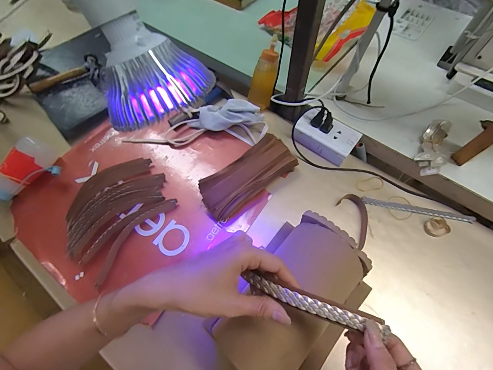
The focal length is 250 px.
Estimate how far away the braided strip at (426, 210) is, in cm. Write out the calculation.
Edges: (362, 200), (475, 220)
Real size: about 20.7 cm
Size in pixels = sqrt((475 - 362)^2 + (220 - 200)^2) = 115 px
Distance = focal length * real size / size in pixels = 250 * 20.7 / 115 = 45.0 cm
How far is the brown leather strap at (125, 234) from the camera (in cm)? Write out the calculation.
Edges: (176, 199), (95, 284)
Real size: about 20.5 cm
Size in pixels = sqrt((176 - 95)^2 + (284 - 199)^2) = 117 px
Distance = focal length * real size / size in pixels = 250 * 20.5 / 117 = 43.8 cm
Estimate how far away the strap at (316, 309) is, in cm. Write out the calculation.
Edges: (241, 274), (390, 335)
Real size: about 15.6 cm
Size in pixels = sqrt((390 - 241)^2 + (335 - 274)^2) = 161 px
Distance = focal length * real size / size in pixels = 250 * 15.6 / 161 = 24.2 cm
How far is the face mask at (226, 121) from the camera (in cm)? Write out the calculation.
Edges: (199, 108), (267, 129)
Real size: about 15.0 cm
Size in pixels = sqrt((267 - 199)^2 + (129 - 108)^2) = 71 px
Distance = focal length * real size / size in pixels = 250 * 15.0 / 71 = 52.8 cm
